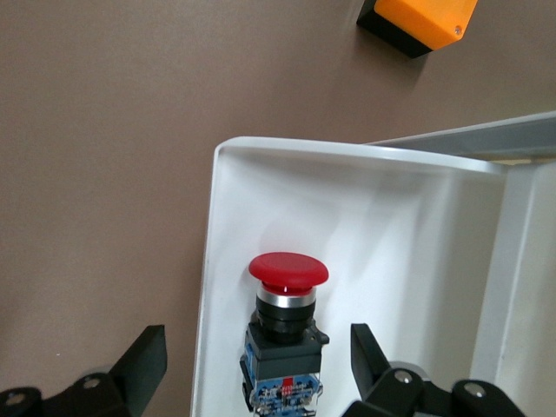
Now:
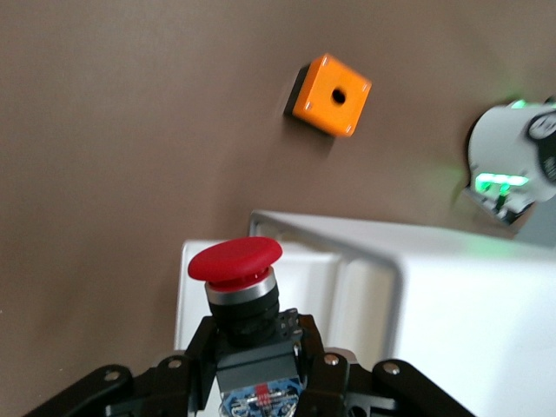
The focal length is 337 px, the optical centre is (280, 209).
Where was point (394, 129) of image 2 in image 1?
[506, 54]
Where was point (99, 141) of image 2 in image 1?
[112, 41]
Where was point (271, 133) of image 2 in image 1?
[341, 47]
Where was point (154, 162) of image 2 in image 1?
[184, 77]
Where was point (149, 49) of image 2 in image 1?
out of view
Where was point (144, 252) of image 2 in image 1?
[169, 200]
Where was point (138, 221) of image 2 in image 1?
[162, 157]
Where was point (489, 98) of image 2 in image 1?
out of view
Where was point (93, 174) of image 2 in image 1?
[103, 87]
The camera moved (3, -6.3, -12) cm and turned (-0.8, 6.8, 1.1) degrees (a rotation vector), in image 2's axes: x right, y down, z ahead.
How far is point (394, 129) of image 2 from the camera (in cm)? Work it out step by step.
Same point in image 1: (506, 54)
Lens distortion: small
With the camera's turn undone = (506, 54) rotated by (0.8, -6.8, -1.1) degrees = (450, 55)
Shift in y = 55 - 129 = -74 px
Pixels from centre = 55 - 209 = -154 px
Depth = (focal length · move down - pixels from centre · move ahead) / shift = (337 · (-6.3) - (-154) · (-12)) / (-74) = (-2123.1 - 1848) / (-74) = -3971.1 / (-74) = 53.7 cm
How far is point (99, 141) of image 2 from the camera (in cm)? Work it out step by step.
Same point in image 1: (112, 41)
Lens distortion: small
With the camera's turn undone = (112, 41) rotated by (0.8, -6.8, -1.1) degrees = (54, 27)
Shift in y = 27 - 141 = -114 px
Pixels from centre = 27 - 209 = -182 px
Depth = (focal length · move down - pixels from centre · move ahead) / shift = (337 · (-6.3) - (-182) · (-12)) / (-114) = (-2123.1 - 2184) / (-114) = -4307.1 / (-114) = 37.8 cm
